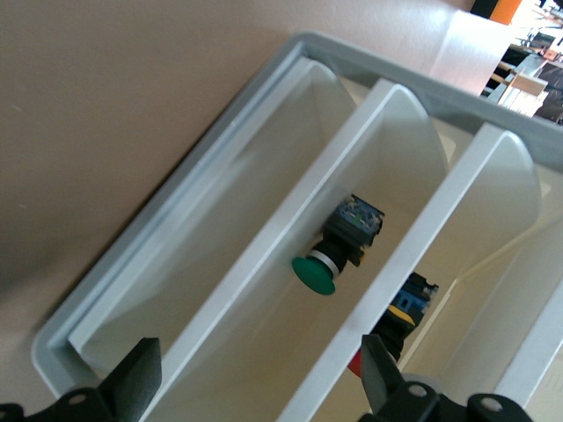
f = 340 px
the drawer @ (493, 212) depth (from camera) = 25.1 cm
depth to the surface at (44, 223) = 17.6 cm
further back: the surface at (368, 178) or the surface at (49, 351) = The surface at (368, 178)
